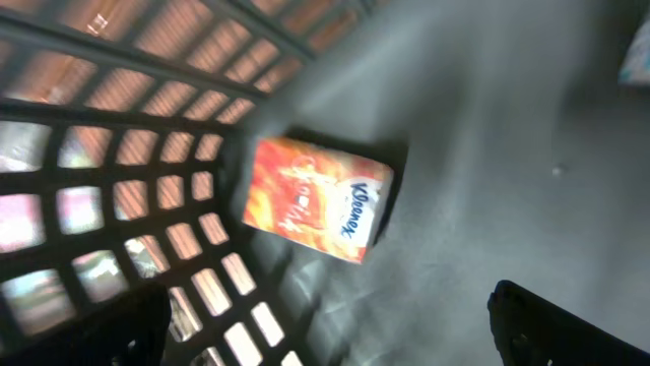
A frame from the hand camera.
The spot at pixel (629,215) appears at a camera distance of 150 mm.
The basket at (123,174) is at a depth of 155 mm.
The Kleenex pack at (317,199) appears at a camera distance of 170 mm.
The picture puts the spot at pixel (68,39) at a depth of 94 mm.
